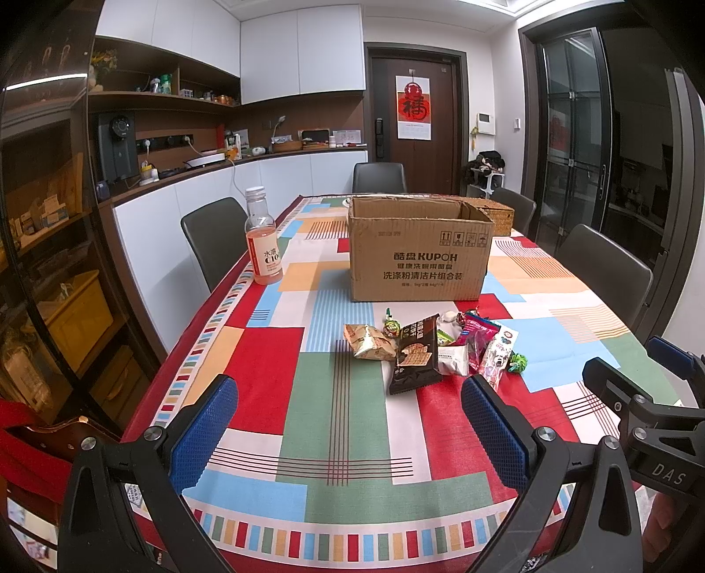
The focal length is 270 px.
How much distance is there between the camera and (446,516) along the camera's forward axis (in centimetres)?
17.1

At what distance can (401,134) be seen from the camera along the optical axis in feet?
7.304

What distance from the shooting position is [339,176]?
2.041 m

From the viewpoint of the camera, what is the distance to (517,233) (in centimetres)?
79.1

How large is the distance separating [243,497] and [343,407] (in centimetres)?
14.9

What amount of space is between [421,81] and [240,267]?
8.467ft

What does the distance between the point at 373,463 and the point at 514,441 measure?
0.203 m

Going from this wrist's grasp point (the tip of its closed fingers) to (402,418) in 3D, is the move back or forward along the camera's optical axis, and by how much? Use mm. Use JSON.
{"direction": "forward", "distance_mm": 141}

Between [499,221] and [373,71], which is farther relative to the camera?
[373,71]

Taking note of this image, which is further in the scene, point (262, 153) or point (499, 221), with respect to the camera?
point (262, 153)

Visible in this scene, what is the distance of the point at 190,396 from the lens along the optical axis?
0.290m

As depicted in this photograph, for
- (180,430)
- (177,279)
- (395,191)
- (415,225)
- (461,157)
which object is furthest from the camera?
(461,157)

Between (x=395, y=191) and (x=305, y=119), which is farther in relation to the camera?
(x=305, y=119)

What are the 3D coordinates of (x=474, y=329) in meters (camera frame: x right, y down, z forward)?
(0.167, 0.039, 0.334)

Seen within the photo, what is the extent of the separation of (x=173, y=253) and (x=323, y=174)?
4.692 feet

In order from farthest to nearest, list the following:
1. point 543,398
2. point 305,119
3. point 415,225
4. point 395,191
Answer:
point 305,119 → point 395,191 → point 415,225 → point 543,398

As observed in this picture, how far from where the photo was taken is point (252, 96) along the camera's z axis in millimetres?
1636

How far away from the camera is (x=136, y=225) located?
29.55 inches

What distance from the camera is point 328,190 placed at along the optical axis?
210.3 cm

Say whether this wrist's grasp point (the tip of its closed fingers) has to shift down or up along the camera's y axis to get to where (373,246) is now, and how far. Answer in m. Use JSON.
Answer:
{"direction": "up", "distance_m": 0.116}

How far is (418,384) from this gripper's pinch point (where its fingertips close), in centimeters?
17.3

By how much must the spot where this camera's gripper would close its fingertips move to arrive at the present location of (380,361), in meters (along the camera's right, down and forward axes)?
(0.040, 0.045, 0.217)

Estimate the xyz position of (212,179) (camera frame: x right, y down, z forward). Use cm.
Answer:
(-77.0, -68.0, 127.7)

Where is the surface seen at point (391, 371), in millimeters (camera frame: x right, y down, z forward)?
(53, 90, 330)

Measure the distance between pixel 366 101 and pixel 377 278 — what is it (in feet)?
7.426

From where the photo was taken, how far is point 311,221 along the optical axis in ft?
2.992

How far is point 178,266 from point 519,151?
2.490 metres
